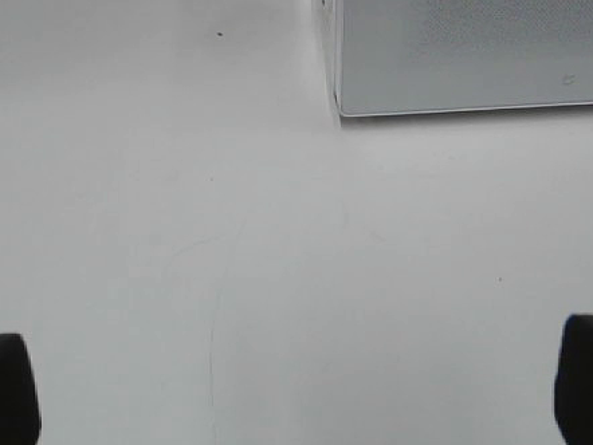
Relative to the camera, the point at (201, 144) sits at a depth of 54 cm.
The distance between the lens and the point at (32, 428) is 12 cm.
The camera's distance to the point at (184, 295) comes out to 44 cm.
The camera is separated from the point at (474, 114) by 55 cm.
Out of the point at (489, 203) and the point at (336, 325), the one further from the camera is the point at (489, 203).
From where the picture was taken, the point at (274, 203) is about 49 cm away.
